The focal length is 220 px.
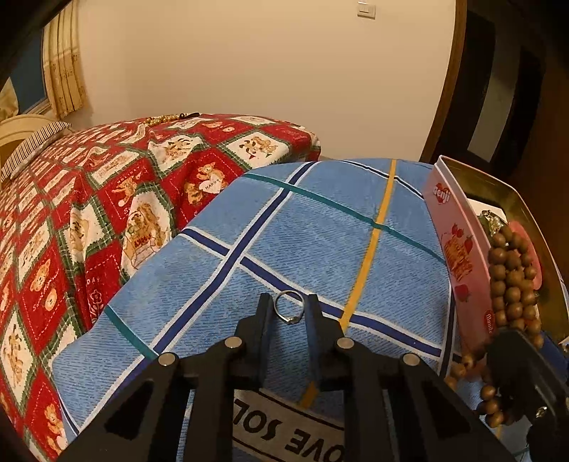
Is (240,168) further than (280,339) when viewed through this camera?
Yes

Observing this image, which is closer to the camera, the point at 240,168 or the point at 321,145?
the point at 240,168

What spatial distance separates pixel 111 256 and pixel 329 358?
7.28 inches

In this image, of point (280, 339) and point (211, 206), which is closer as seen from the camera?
point (280, 339)

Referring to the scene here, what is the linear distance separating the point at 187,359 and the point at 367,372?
6.7 cm

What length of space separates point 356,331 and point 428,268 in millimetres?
81

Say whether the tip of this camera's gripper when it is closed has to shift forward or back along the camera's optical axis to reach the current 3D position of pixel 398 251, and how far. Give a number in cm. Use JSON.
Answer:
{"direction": "forward", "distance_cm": 2.1}

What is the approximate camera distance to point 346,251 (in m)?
0.149

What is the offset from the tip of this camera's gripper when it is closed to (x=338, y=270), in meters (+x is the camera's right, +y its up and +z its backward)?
(0.034, 0.018, -0.009)

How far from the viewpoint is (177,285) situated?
0.383 feet

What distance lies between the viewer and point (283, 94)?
103.1 centimetres

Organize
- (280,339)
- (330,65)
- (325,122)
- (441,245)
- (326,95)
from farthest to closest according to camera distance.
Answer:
(325,122)
(326,95)
(330,65)
(441,245)
(280,339)

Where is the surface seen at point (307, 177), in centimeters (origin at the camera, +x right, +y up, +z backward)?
(1.8, 6.0, -18.6)

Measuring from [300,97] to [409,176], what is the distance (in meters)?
1.100

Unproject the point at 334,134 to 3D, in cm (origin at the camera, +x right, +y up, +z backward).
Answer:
(27.4, 64.2, -112.9)

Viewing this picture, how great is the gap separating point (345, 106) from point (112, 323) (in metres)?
1.263

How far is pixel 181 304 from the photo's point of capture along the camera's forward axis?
110 mm

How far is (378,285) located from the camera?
135mm

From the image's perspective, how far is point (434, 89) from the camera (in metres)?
0.700

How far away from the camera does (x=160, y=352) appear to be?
89mm

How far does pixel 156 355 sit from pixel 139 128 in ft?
1.534

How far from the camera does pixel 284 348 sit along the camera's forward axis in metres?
0.108

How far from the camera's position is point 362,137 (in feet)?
3.546

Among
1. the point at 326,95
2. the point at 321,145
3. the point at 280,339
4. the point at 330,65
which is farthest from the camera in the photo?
the point at 321,145

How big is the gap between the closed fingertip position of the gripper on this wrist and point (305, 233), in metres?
0.050

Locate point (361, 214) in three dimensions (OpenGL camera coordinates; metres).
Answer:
(0.060, 0.024, -0.168)

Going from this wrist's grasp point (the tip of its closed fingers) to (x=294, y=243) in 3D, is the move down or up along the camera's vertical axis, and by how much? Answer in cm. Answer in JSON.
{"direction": "up", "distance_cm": 3.6}
